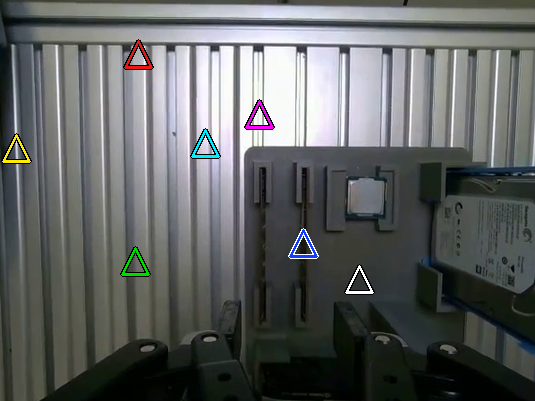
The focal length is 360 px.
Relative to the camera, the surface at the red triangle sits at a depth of 316 millimetres.
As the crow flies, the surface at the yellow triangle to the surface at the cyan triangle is 173 millimetres.
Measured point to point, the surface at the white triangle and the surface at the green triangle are 210 millimetres apart.
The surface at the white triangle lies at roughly 327 millimetres from the camera.
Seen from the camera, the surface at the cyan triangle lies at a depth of 323 millimetres.
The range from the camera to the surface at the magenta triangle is 323 millimetres.
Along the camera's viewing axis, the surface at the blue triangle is 321 millimetres out.
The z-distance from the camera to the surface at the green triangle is 328 millimetres.
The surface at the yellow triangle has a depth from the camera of 318 millimetres.
